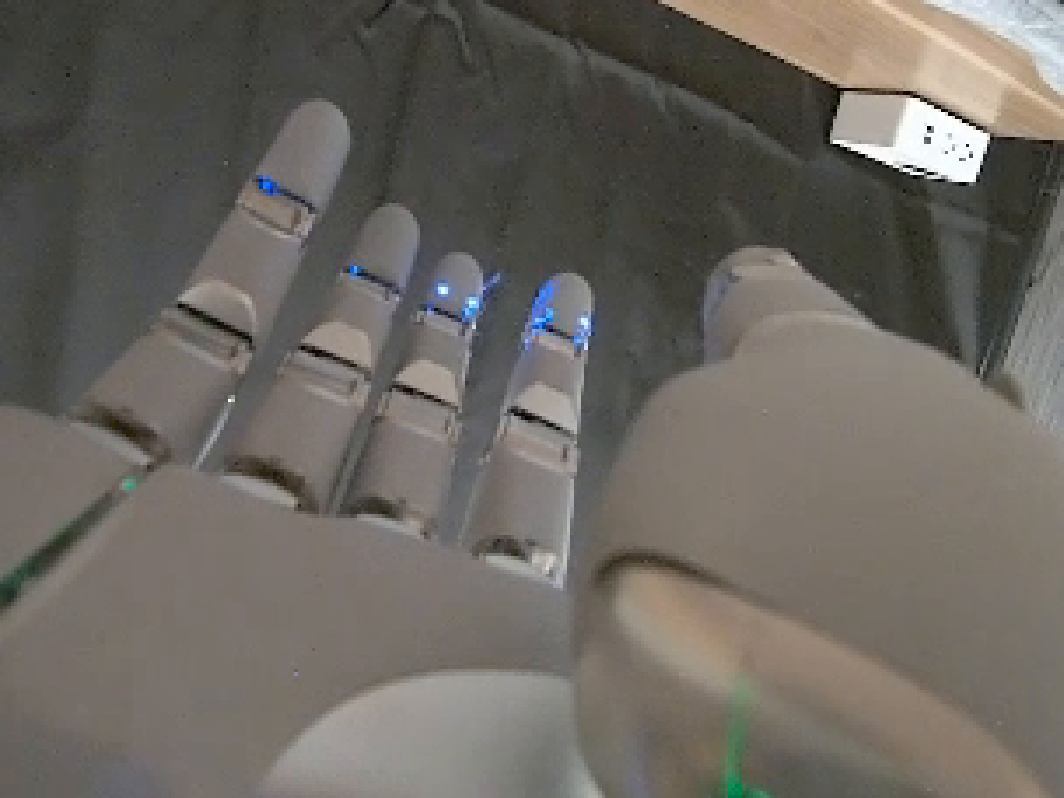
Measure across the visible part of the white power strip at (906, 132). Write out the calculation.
True span: about 14.3 cm
Opposite edges: (839, 110), (982, 157)
Apparent span = sqrt((982 - 839)^2 + (157 - 110)^2) = 151 px
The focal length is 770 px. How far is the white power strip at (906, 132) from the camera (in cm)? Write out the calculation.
Distance = focal length * true span / apparent span = 770 * 14.3 / 151 = 72.9 cm
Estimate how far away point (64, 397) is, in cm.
47.0
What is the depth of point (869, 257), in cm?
79.9
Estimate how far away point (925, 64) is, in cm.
58.7
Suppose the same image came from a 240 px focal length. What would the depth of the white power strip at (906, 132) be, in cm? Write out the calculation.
Distance = focal length * true span / apparent span = 240 * 14.3 / 151 = 22.7 cm
